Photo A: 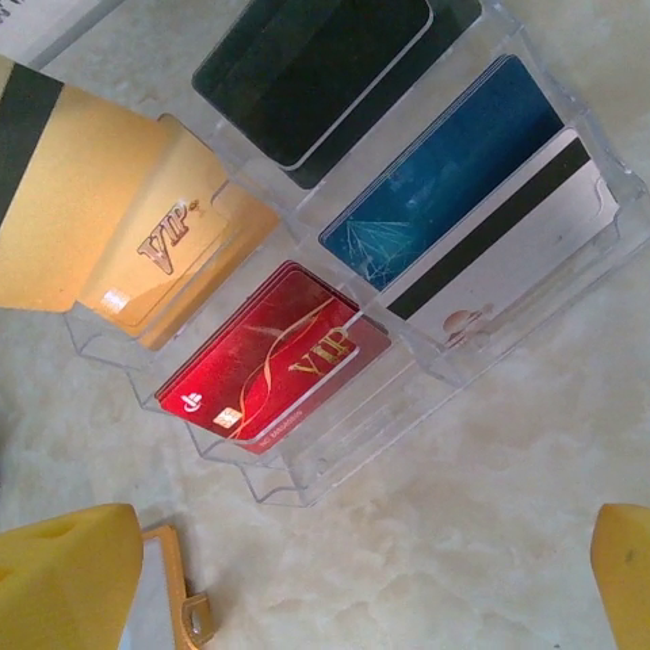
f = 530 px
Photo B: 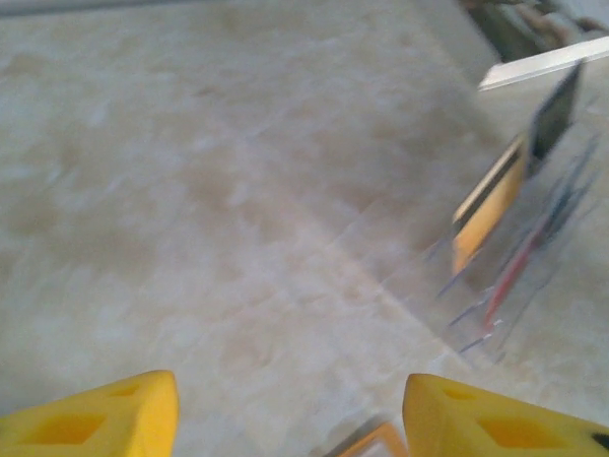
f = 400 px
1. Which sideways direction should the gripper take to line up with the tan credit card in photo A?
Left
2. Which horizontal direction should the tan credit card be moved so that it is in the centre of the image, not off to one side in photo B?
Left
